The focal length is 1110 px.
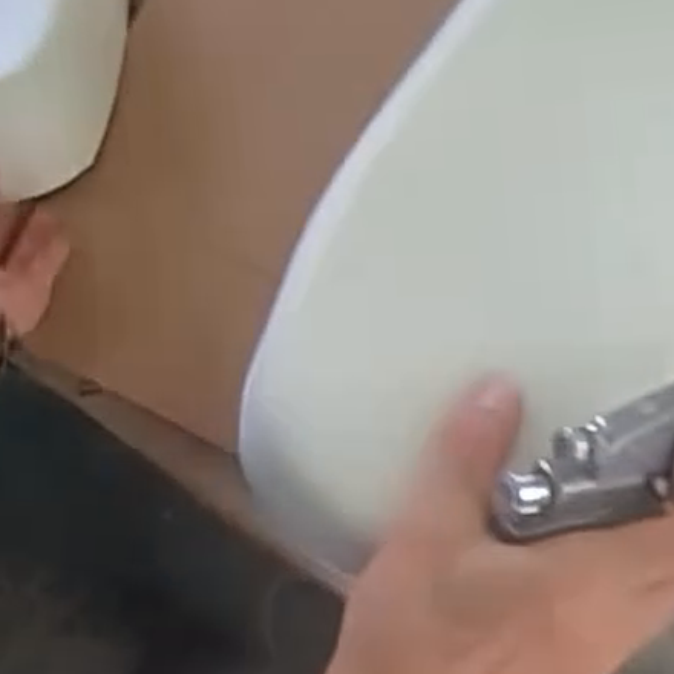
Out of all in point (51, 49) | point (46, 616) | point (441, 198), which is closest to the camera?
point (441, 198)

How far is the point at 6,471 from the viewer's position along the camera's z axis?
5.128 feet

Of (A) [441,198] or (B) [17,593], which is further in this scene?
(B) [17,593]

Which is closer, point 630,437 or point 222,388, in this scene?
point 630,437

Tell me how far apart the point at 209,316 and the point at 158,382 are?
0.240ft

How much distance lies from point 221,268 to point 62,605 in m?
0.843

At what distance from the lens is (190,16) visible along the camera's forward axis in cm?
78.9

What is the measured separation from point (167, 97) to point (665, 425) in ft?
1.703

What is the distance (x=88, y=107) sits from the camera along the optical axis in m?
0.793

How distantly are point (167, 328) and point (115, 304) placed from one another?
0.043 metres

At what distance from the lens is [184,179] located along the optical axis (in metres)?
0.807

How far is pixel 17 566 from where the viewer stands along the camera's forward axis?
152.5cm

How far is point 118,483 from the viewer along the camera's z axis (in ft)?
5.098

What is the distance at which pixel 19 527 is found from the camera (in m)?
1.546

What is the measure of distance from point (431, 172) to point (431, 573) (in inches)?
6.19

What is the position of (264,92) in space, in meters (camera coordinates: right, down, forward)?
(-0.052, -0.176, 0.791)

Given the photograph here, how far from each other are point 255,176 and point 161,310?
12.5 cm

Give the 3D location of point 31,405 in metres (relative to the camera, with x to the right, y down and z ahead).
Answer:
(-0.428, 0.094, 1.575)

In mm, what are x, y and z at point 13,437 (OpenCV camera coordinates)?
(-451, 139, 1568)

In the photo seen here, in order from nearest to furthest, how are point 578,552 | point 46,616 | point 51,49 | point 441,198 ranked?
point 578,552
point 441,198
point 51,49
point 46,616

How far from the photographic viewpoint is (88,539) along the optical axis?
1.539m

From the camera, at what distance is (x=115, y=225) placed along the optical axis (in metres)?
0.817
